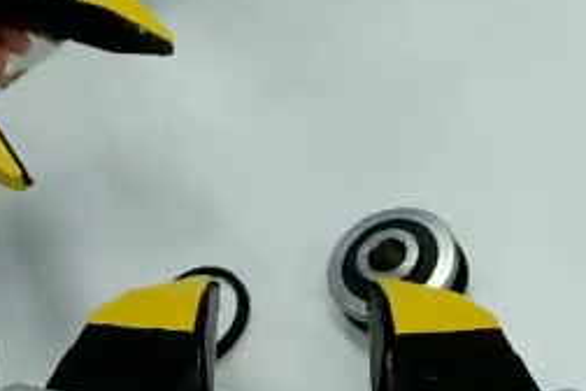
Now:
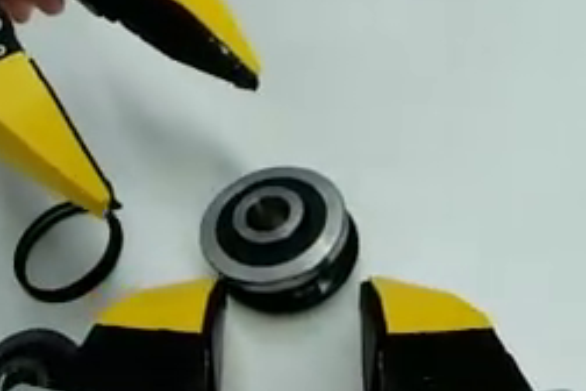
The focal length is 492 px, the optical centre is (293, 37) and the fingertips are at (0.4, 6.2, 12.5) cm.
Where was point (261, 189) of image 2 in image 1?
[379, 233]
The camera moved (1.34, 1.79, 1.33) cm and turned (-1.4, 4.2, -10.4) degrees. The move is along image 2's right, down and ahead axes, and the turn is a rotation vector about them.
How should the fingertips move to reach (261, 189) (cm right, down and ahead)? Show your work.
Match in image 1: (379, 233)
Lens distortion: too large to triangulate
Depth by eye: about 13.7 cm
Right of the camera: about -0.9 cm
Down from the camera: about 4.4 cm
Offset = (right, down, depth) - fingertips = (-0.9, 4.4, 13.7) - (0.4, 6.2, 12.5) = (-1.3, -1.8, 1.2) cm
Between the fingers? no
